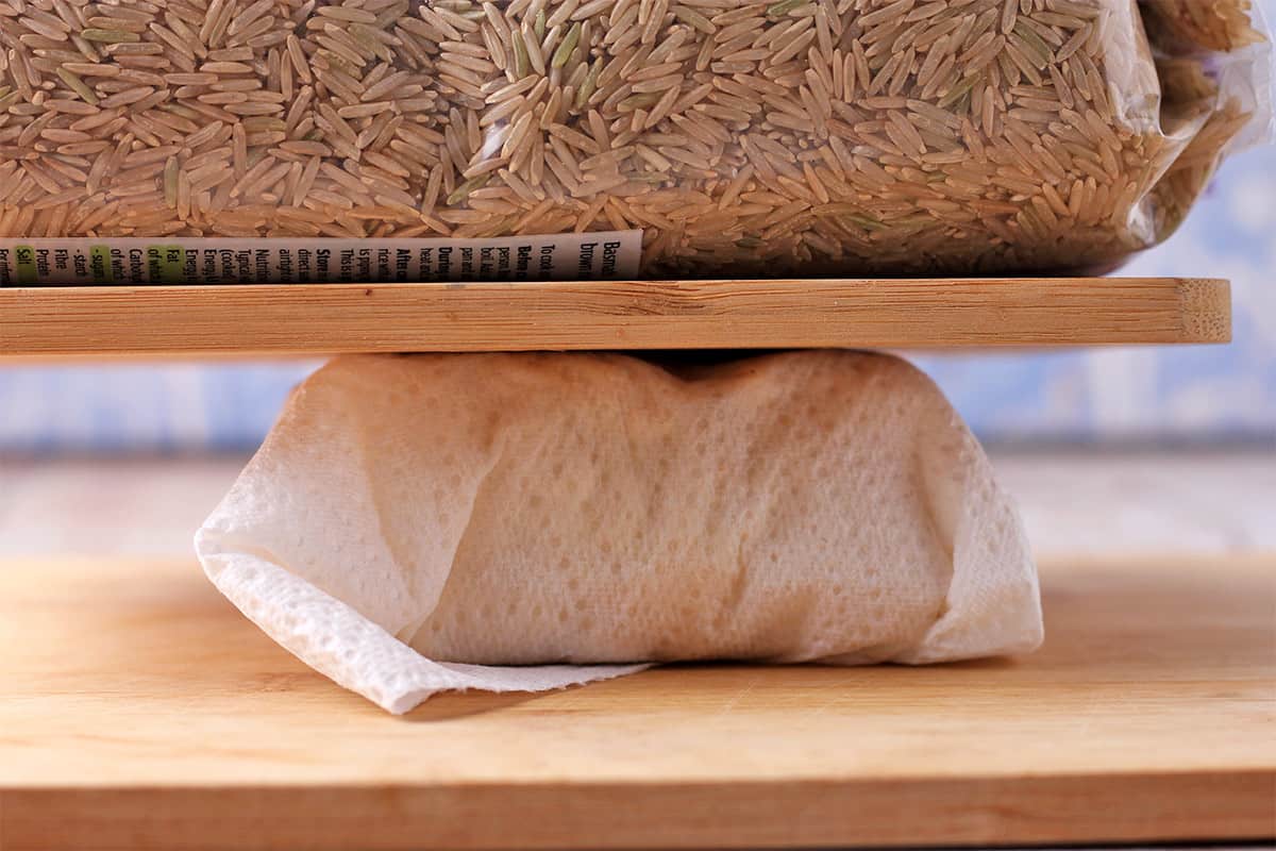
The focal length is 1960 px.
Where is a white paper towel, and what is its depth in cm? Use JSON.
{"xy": [617, 523], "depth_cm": 28.9}
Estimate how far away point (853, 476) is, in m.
0.292
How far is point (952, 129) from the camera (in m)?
0.278
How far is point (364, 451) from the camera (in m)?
0.286
